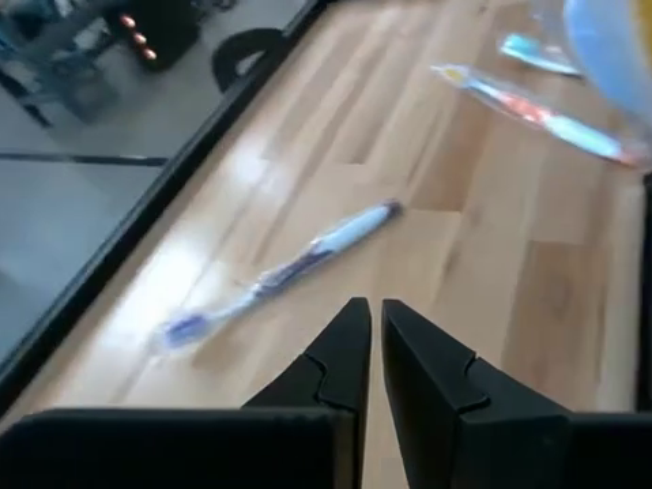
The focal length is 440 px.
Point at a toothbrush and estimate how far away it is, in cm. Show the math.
Position in the image: (184, 331)
Edge pixels: (162, 345), (400, 205)
Size in the image = √((400 - 162)² + (345 - 205)²) = 276 px
Real size ≈ 18.9 cm
Distance = focal length · real size / size in the image = 440 · 18.9 / 276 = 30.1 cm
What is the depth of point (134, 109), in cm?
292.7
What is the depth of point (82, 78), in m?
3.263
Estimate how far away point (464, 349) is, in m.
0.077
